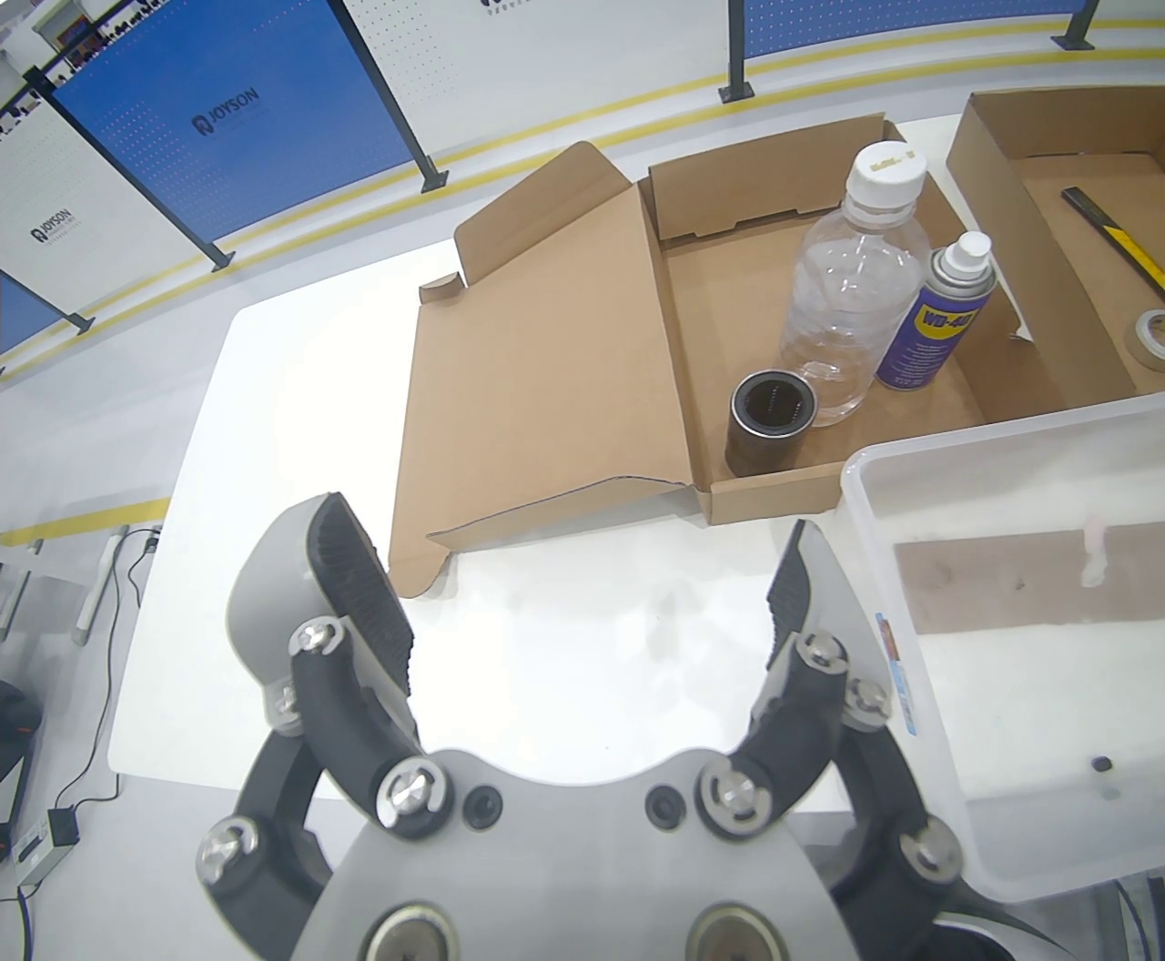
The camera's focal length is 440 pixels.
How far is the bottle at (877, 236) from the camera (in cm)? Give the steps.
True span ≈ 12.7 cm
Opposite edges: (802, 378), (921, 154)
Span in the image = √((921 − 802)² + (378 − 154)²) = 254 px
Depth = focal length × true span ÷ span in the image = 440 × 12.7 ÷ 254 = 22.0 cm
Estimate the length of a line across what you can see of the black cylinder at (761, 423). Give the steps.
True span ≈ 4.5 cm
Opposite edges: (729, 420), (807, 429)
Span in the image = √((807 − 729)² + (429 − 420)²) = 79 px
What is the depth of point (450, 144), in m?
2.095
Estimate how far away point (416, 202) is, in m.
2.194
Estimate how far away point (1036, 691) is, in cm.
23.3
